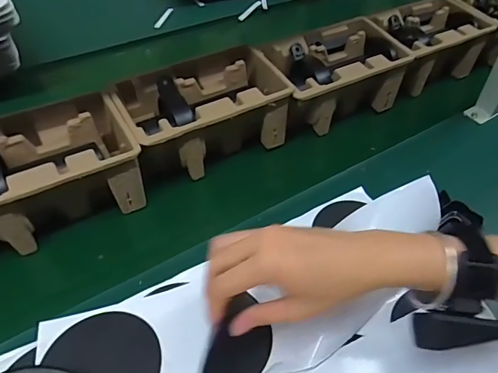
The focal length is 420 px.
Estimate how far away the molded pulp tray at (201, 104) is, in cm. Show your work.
Edge pixels: (137, 141), (287, 79)
Real span ≈ 23.8 cm
Span in pixels = √((287 - 137)² + (141 - 79)²) = 162 px
Depth = focal length × real span / span in pixels = 420 × 23.8 / 162 = 61.7 cm
